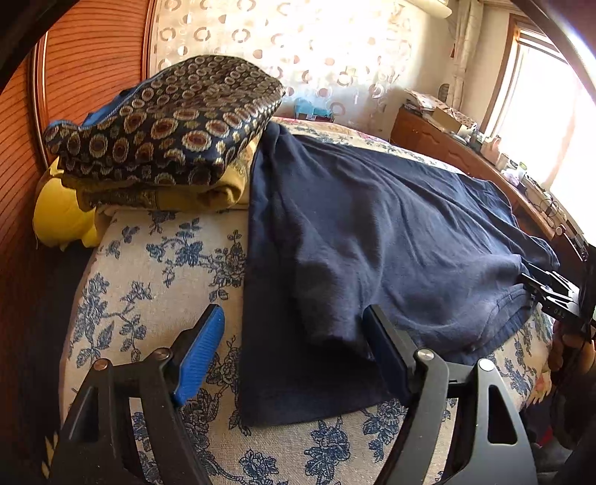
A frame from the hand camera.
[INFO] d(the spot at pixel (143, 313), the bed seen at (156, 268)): 3.4 cm
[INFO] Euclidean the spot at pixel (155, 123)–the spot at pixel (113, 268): 10.0 cm
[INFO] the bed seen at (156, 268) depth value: 13.3 cm
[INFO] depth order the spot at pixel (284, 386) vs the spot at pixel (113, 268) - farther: The spot at pixel (113, 268)
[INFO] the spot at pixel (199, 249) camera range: 15.1 cm
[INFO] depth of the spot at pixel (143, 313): 11.0 cm
